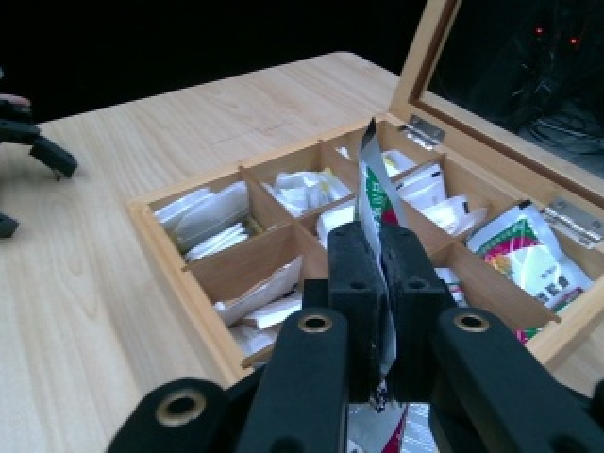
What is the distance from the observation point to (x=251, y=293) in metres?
0.242

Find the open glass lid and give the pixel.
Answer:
(561, 95)

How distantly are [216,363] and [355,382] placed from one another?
0.414ft

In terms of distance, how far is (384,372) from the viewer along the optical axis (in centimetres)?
8.0

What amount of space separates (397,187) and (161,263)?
0.537ft

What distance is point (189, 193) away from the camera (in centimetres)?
28.3

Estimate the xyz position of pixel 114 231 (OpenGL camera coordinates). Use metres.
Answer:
(-0.159, -0.004, -0.364)

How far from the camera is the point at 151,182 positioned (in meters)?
0.414

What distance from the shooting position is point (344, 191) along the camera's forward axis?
1.026 ft

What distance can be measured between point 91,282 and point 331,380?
0.312 metres

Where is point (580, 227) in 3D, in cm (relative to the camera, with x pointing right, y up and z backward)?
(17.8, -0.1, -24.8)

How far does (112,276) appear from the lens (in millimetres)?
326

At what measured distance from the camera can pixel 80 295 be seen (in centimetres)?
31.4

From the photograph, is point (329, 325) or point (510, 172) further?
point (510, 172)

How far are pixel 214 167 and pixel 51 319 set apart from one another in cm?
20.2

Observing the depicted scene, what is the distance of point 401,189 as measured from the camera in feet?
0.955

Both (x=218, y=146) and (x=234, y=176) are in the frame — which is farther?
(x=218, y=146)

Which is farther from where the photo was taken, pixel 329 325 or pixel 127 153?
pixel 127 153
